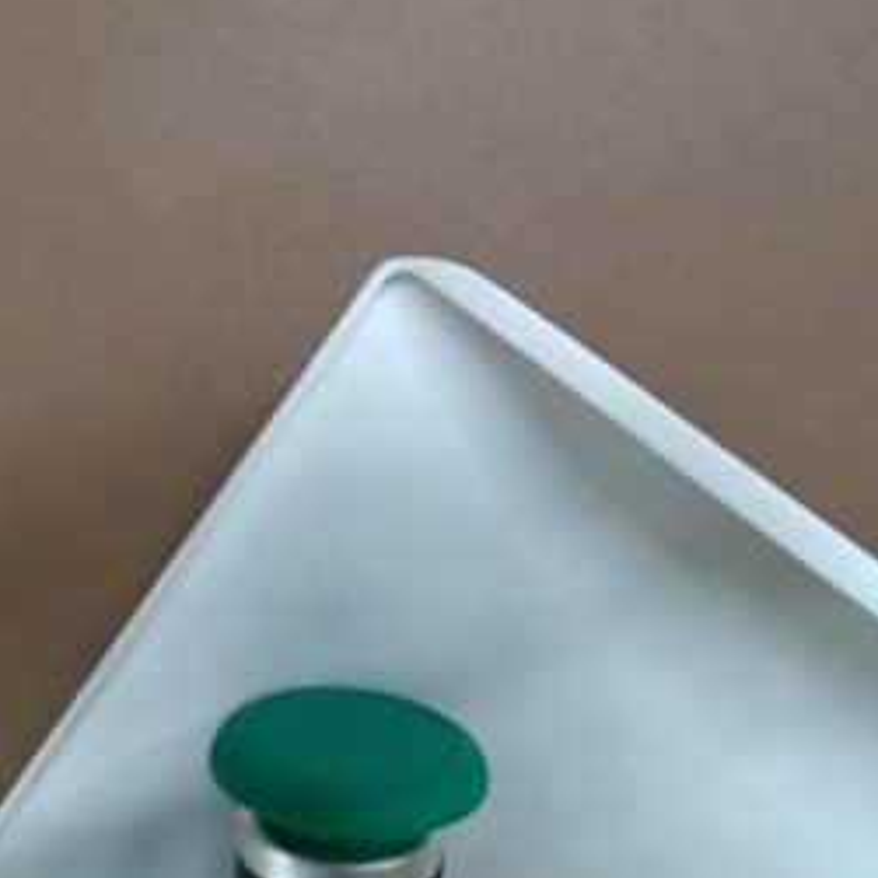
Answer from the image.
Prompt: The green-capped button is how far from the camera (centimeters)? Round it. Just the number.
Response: 19

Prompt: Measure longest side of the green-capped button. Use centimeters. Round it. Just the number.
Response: 4

